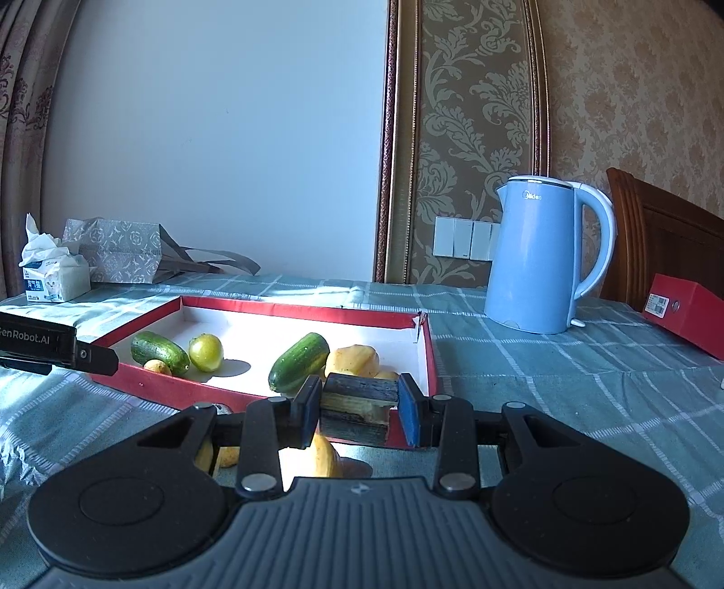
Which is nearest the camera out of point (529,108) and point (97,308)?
Point (97,308).
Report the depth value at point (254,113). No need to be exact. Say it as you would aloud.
Twenty-nine inches.
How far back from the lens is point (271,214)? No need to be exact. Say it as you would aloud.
Thirty-one inches.
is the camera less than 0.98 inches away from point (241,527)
No.
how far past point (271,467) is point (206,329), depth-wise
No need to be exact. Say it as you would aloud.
Thirteen inches.
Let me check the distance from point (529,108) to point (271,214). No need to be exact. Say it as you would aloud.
Twenty-eight inches.
